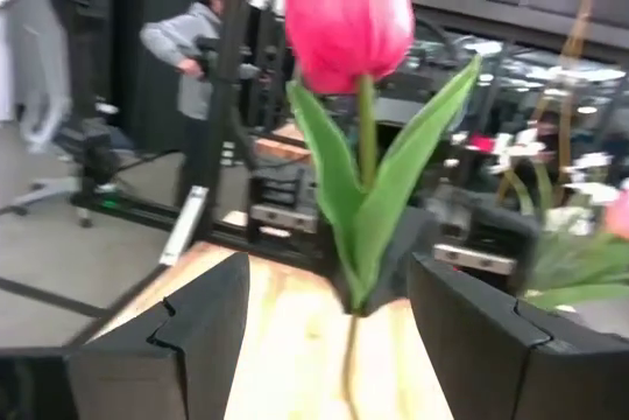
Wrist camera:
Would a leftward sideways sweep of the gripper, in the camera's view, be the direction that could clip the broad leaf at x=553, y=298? No.
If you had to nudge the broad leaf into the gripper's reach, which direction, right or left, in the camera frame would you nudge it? Left.
